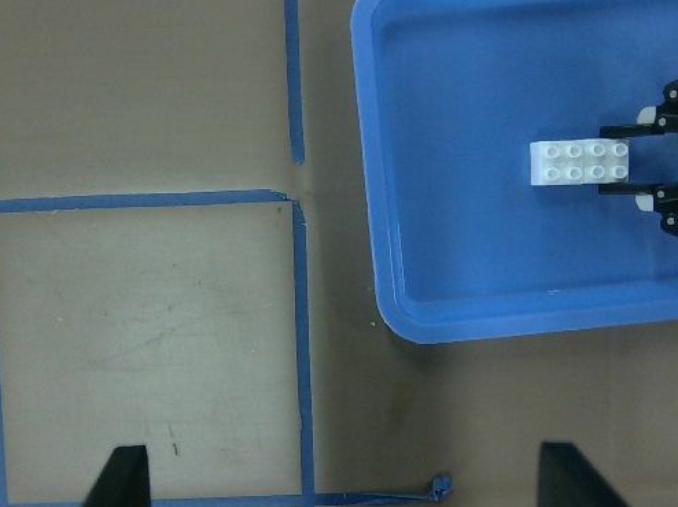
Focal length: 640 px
Exercise: find the lateral displacement from the fingertips to the tray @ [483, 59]. (in centimeters) Reply in plain English.
Measured left/right from the fingertips, the tray sits 12.5 cm to the right.
Depth of the tray from the viewer (centimeters)? Reply in plain English.
The estimated depth of the tray from the camera is 47.8 cm.
